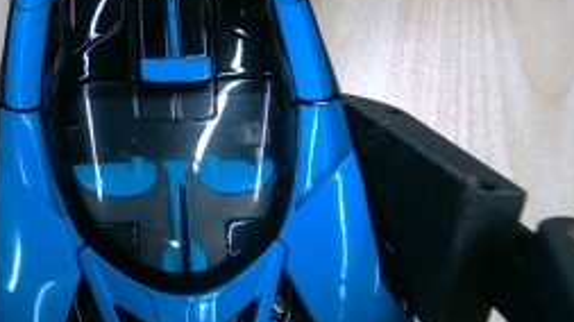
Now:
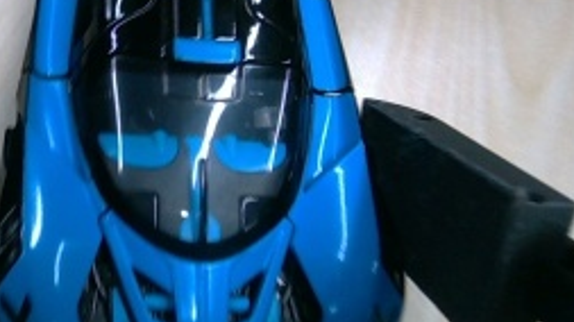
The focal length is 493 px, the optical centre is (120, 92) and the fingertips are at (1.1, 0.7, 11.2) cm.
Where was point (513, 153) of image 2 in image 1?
[537, 163]
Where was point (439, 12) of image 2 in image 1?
[443, 19]
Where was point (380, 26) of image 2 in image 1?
[379, 38]
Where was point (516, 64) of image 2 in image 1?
[534, 68]
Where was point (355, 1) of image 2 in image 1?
[351, 14]
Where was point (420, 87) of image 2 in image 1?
[428, 100]
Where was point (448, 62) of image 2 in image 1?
[456, 71]
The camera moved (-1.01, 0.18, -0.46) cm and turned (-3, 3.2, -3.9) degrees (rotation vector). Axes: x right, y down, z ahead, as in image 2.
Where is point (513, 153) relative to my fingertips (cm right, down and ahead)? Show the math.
In image 1: (537, 163)
Lens distortion: small
Without the rotation = (537, 163) rotated by (3, -3.2, 3.9) degrees = (485, 160)
Disparity in x = 485 − 513 = -28 px
Pixels from centre = 485 − 120 = 365 px
Depth = (focal length × move right − pixels from centre × move ahead) / disparity = (493 × (-1.01) − 365 × (-0.46)) / (-28) = (-497.93 − (-167.9)) / (-28) = -330.03 / (-28) = 11.8 cm
Right of the camera = (x − centre x) × depth / focal length = (513 − 120) × 11.8 / 493 = 9.4 cm
Down from the camera = (y − centre y) × depth / focal length = (153 − 92) × 11.8 / 493 = 1.5 cm
Offset = (right, down, depth) − fingertips = (9.4, 1.5, 11.8) − (1.1, 0.7, 11.2) = (8.3, 0.8, 0.6) cm
Between the fingers? no
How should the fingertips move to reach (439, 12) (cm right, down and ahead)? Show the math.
In image 1: (443, 19)
Lens distortion: small
Without the rotation = (443, 19) rotated by (3, -3.2, 3.9) degrees = (412, 16)
Disparity in x = 412 − 439 = -27 px
Pixels from centre = 412 − 120 = 292 px
Depth = (focal length × move right − pixels from centre × move ahead) / disparity = (493 × (-1.01) − 292 × (-0.46)) / (-27) = (-497.93 − (-134.32)) / (-27) = -363.61 / (-27) = 13.5 cm
Right of the camera = (x − centre x) × depth / focal length = (439 − 120) × 13.5 / 493 = 8.7 cm
Down from the camera = (y − centre y) × depth / focal length = (12 − 92) × 13.5 / 493 = -2.2 cm
Offset = (right, down, depth) − fingertips = (8.7, -2.2, 13.5) − (1.1, 0.7, 11.2) = (7.6, -2.9, 2.3) cm
Between the fingers? no
